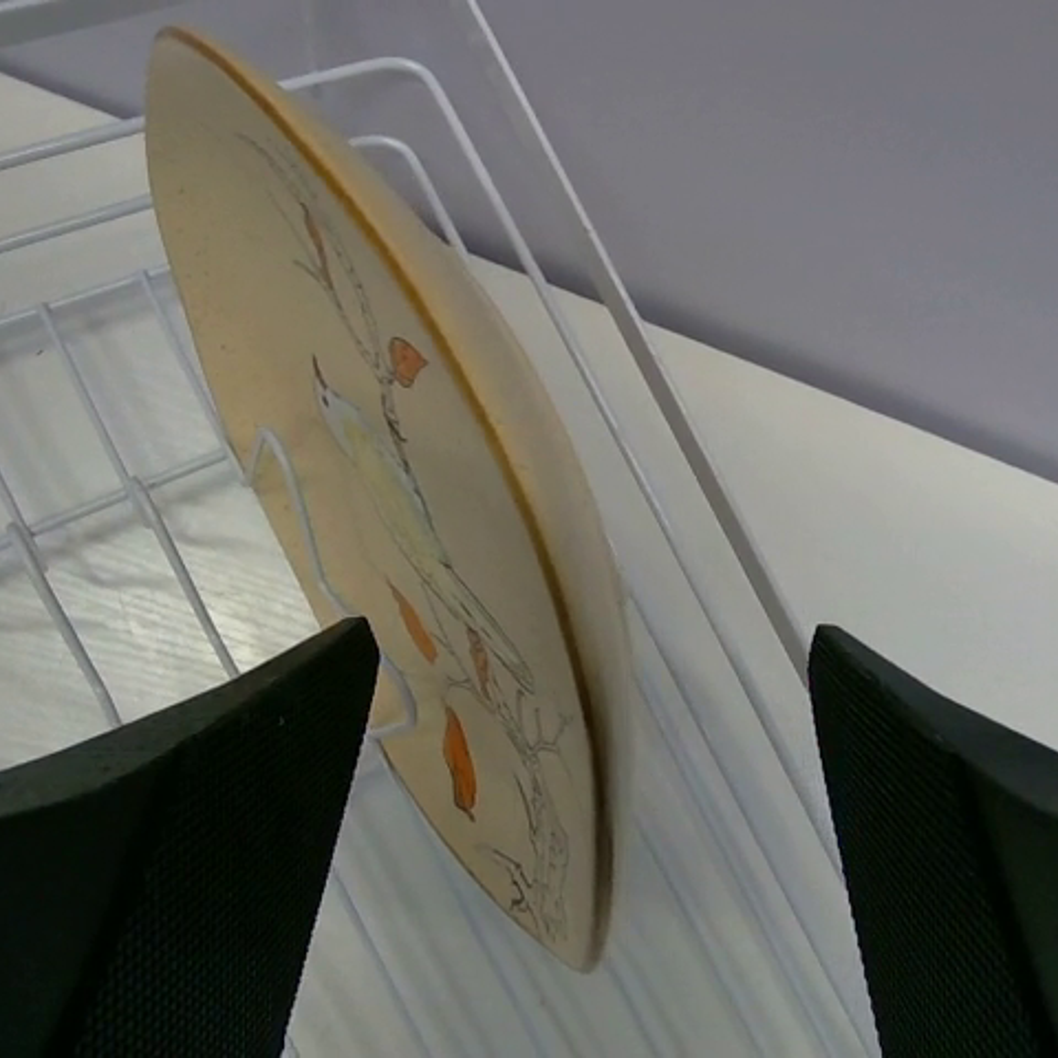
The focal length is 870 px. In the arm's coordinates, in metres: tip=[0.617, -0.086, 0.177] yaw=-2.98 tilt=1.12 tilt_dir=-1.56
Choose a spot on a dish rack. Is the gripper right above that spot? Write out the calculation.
Dish rack: at (54, 397)
Spot straight below the gripper: (470, 678)
Error right in the picture ~ -0.136 m
Error up in the picture ~ 0.083 m
Picture right, in the arm's axes = (cos(yaw), sin(yaw)) = (cos(-2.98), sin(-2.98)) = (-0.987, -0.161)
Picture up, in the arm's axes = (-sin(yaw), cos(yaw)) = (0.161, -0.987)
Move = error right * picture right + error up * picture up = -0.136 * (-0.987, -0.161) + 0.083 * (0.161, -0.987) = (0.148, -0.060) m
Target = tip + move = (0.617, -0.086) + (0.148, -0.060) = (0.765, -0.146) m
Length of the move = sqrt(0.148**2 + (-0.060)**2) = 0.160 m
Lined up (within 0.02 m)? 0.160 >= 0.02, so no
